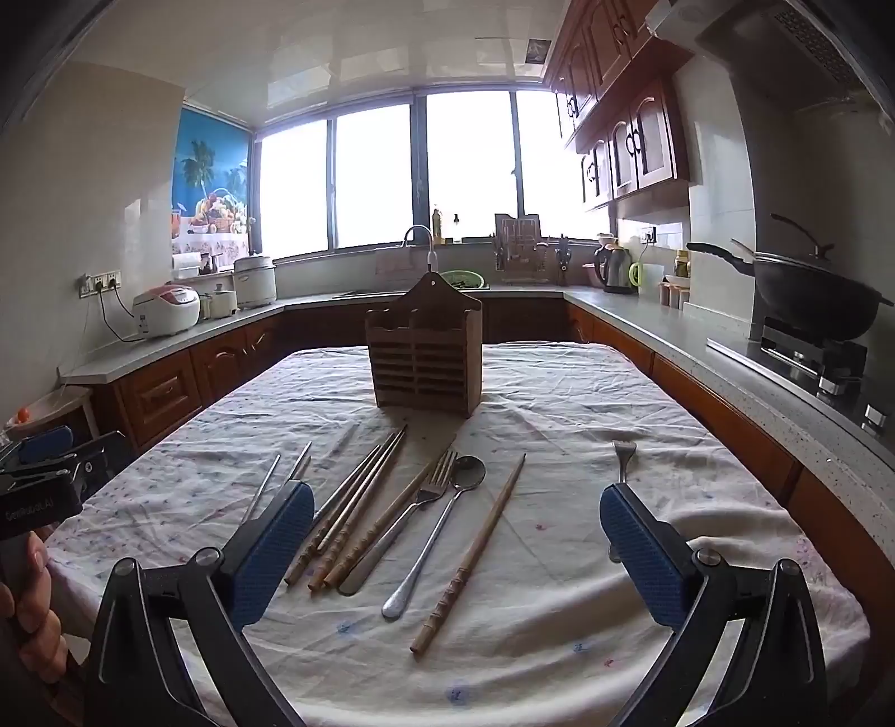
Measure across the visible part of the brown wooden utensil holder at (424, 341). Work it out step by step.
Real size ≈ 19.0 cm
Edges: (423, 275), (423, 409)
Apparent size = 409 − 275 = 134 px
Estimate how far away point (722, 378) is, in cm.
39.8
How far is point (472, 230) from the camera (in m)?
2.14
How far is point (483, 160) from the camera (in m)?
1.98
